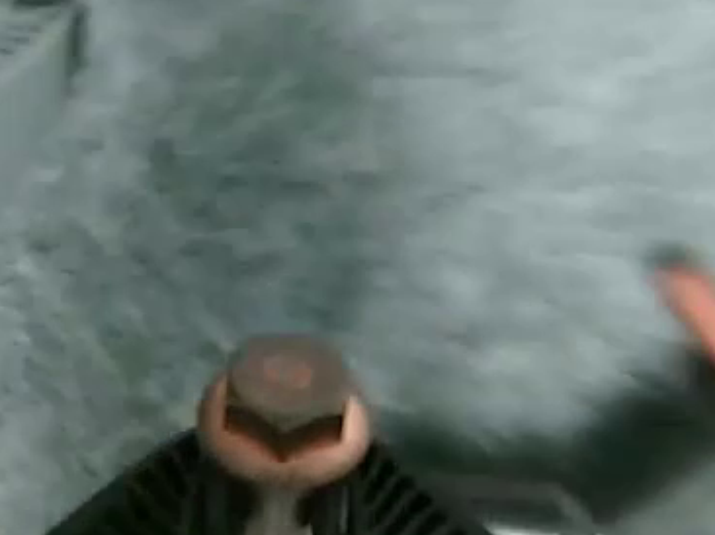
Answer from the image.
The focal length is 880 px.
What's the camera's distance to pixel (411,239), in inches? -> About 6.5 inches.
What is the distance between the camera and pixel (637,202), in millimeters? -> About 165 millimeters.
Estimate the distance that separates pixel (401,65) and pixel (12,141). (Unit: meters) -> About 0.084 meters.
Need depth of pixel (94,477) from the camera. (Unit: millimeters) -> About 160 millimeters.
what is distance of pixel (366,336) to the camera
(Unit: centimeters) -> About 16.3 centimeters.
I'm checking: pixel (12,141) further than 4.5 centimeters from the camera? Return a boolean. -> True
